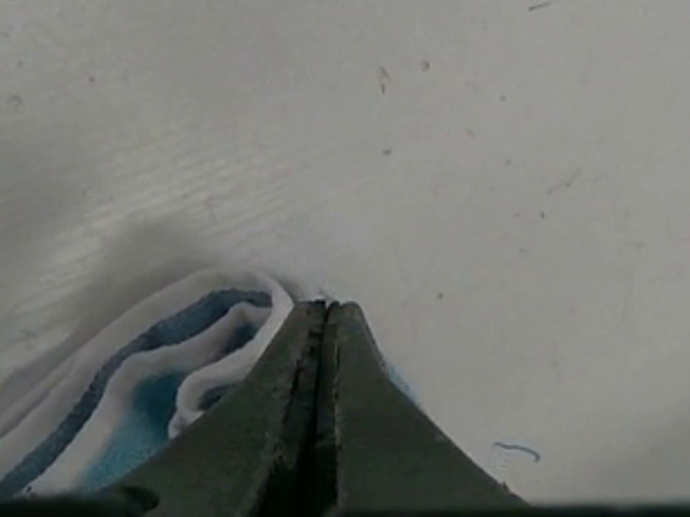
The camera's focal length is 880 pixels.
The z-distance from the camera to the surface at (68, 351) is 8.1 in.
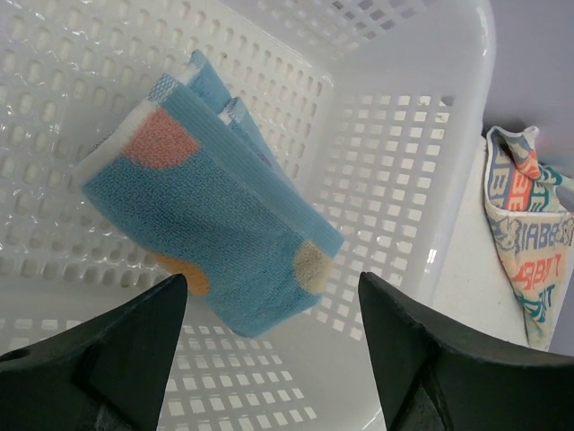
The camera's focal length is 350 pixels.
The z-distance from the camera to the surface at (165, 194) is 5.8 in.
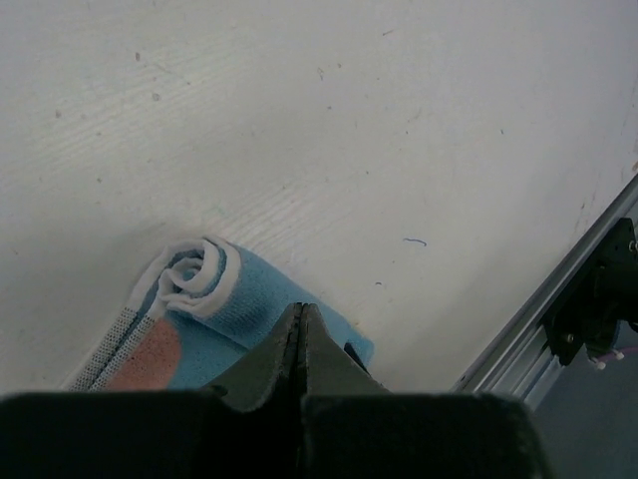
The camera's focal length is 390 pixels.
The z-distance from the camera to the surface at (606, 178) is 17.8 in.
